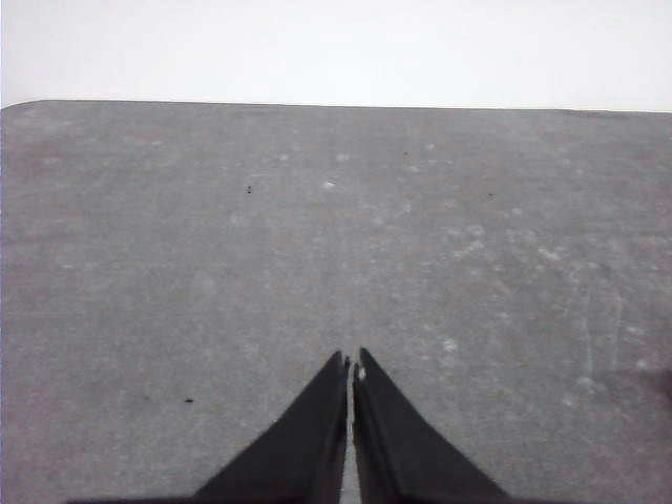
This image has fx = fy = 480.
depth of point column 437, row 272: 35.7 centimetres.
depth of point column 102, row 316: 30.0 centimetres.
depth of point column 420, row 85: 68.8 centimetres.
